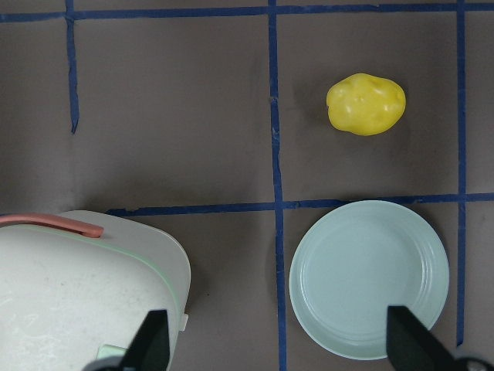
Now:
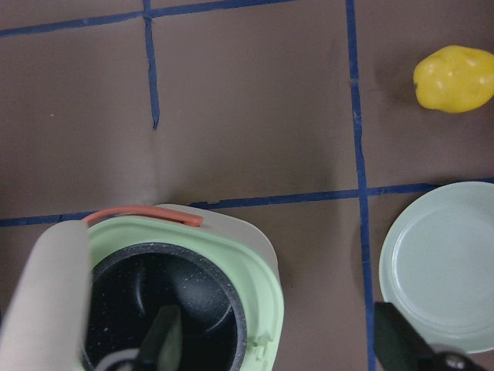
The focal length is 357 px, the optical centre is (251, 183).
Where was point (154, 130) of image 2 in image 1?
[73, 133]
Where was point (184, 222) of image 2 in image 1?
[83, 233]
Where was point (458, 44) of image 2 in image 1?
[370, 71]
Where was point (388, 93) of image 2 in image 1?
[305, 113]
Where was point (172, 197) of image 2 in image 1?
[89, 203]
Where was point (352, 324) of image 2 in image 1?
[264, 331]
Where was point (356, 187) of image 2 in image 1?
[272, 200]
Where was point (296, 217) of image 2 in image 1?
[214, 227]
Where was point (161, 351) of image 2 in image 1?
on the gripper
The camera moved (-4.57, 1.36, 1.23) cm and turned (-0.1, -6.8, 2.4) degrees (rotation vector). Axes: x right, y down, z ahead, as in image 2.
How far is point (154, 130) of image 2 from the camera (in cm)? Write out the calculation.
Match in image 1: (73, 133)
Lens distortion: small
Corrected for the turn = (73, 133) rotated by (0.1, 6.8, -2.4) degrees = (121, 141)
Disparity in x = 121 - 154 = -33 px
Pixels from centre = 121 - 251 = -130 px
Depth = (focal length · move right - pixels from centre · move ahead) / disparity = (357 · (-4.57) - (-130) · 1.23) / (-33) = (-1631.49 - (-159.9)) / (-33) = -1471.59 / (-33) = 44.6 cm
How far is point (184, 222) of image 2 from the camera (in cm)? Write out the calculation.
Match in image 1: (83, 233)
Lens distortion: small
Corrected for the turn = (83, 233) rotated by (0.1, 6.8, -2.4) degrees = (134, 236)
Disparity in x = 134 - 184 = -50 px
Pixels from centre = 134 - 251 = -117 px
Depth = (focal length · move right - pixels from centre · move ahead) / disparity = (357 · (-4.57) - (-117) · 1.23) / (-50) = (-1631.49 - (-143.91)) / (-50) = -1487.58 / (-50) = 29.8 cm
